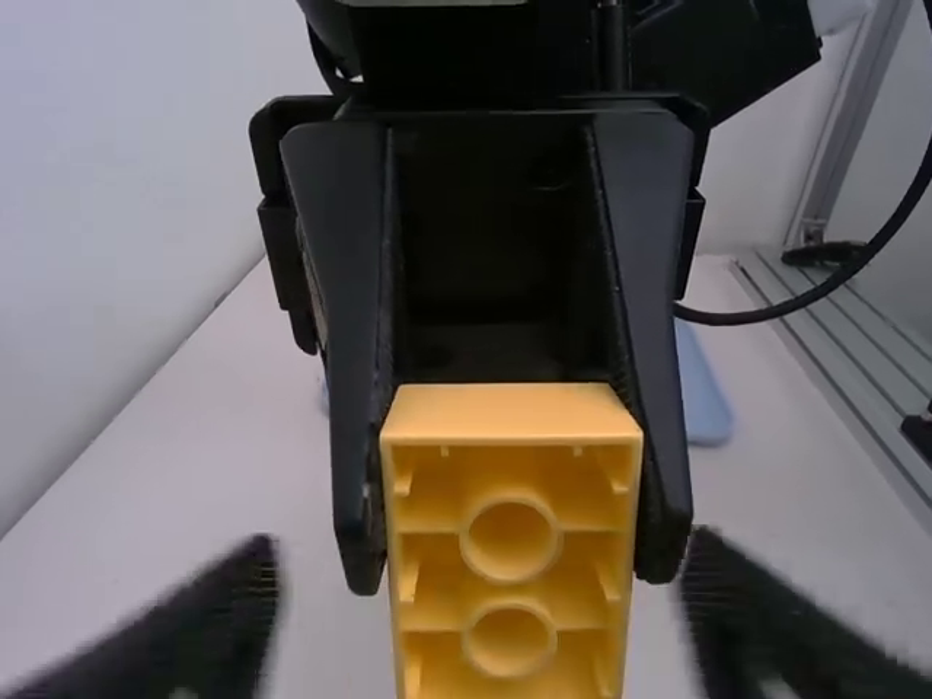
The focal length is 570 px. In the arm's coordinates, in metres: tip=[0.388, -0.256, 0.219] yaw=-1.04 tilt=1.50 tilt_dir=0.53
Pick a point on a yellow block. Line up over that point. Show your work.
Yellow block: at (513, 479)
Spot straight below the gripper: below the image
Gap right in the image ≈ 0.005 m
Gap up in the image ≈ -0.010 m, ignoring height (the point only appears above the landing spot because of the viewpoint)
Image right, in the arm's axes = (cos(yaw), sin(yaw)) = (cos(-1.04), sin(-1.04)) = (0.506, -0.862)
Image up, in the arm's axes = (-sin(yaw), cos(yaw)) = (0.862, 0.506)
Move = gap right · image right + gap up · image up = 0.005 · (0.506, -0.862) + (-0.010) · (0.862, 0.506) = (-0.006, -0.009) m
Goal = tip + move = (0.388, -0.256) + (-0.006, -0.009) = (0.382, -0.265) m
Distance to move = √((-0.006)² + (-0.009)²) = 0.011 m
Lined up before the move (within 0.02 m)? 0.011 < 0.02, so yes
